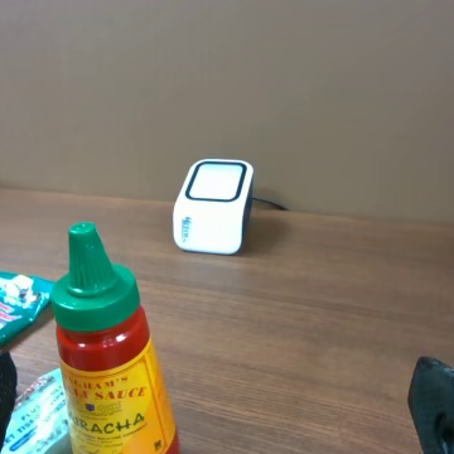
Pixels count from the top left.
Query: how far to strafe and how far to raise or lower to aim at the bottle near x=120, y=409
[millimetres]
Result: To face the bottle near x=120, y=409 head-on, the hand should translate 45 millimeters to the left and 92 millimeters down.
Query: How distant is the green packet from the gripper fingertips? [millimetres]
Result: Straight-line range from the fingertips to the green packet: 394 millimeters.
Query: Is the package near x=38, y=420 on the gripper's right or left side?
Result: With respect to the fingers, the package near x=38, y=420 is located on the left.
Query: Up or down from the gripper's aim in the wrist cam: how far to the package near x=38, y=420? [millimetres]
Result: In the wrist camera image, the vertical offset of the package near x=38, y=420 from the gripper's pointing line is 152 millimeters down.
